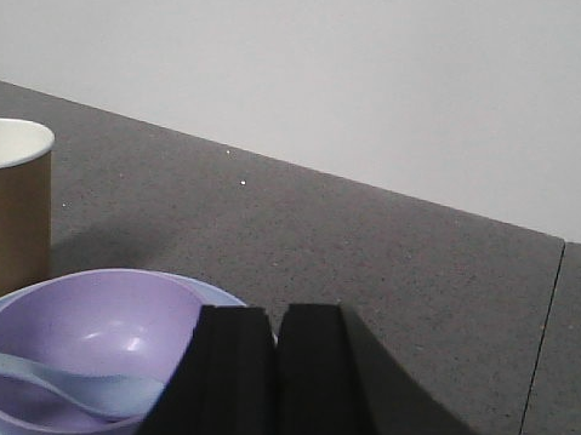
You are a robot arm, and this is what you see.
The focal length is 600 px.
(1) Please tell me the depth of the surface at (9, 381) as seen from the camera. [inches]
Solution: 13.6
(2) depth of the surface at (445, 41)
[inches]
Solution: 23.9
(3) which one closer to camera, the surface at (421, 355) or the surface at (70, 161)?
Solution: surface at (421, 355)
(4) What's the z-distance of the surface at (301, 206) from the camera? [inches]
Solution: 25.4
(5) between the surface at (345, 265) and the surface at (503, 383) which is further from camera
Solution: surface at (345, 265)
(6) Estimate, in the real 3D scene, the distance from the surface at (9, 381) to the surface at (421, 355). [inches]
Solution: 10.8
